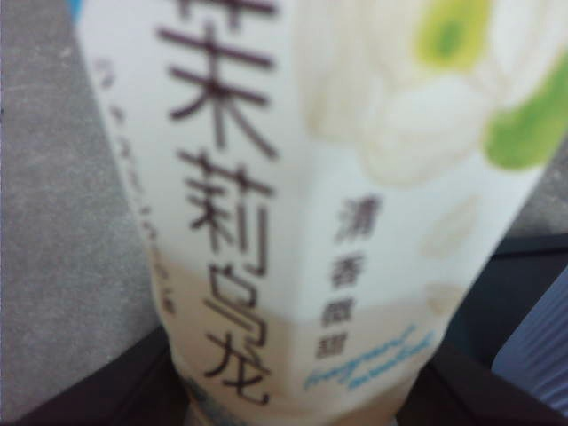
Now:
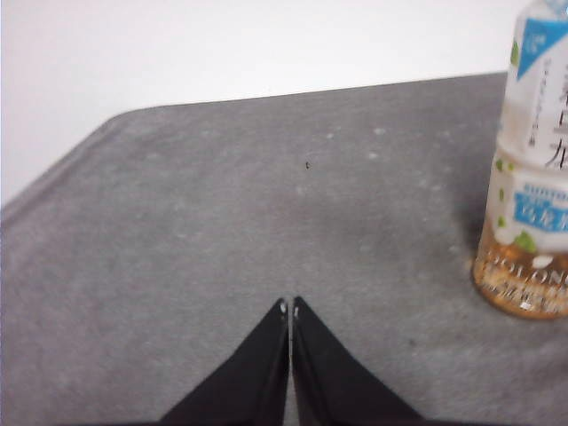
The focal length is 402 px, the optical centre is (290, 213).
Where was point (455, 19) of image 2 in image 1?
out of view
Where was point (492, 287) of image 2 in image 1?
out of view
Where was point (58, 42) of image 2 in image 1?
out of view
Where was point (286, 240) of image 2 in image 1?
out of view
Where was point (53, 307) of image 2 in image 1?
out of view
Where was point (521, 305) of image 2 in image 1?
out of view
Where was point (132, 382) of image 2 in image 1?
out of view
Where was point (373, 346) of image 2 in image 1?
out of view
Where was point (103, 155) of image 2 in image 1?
out of view
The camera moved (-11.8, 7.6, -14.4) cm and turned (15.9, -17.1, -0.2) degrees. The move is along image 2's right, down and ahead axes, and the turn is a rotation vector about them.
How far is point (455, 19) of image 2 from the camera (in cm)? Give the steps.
Match in image 1: out of view, so can't triangulate
Estimated depth ≈ 60.0 cm
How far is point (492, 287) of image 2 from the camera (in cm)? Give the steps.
Match in image 1: out of view, so can't triangulate
Estimated depth ≈ 26.2 cm
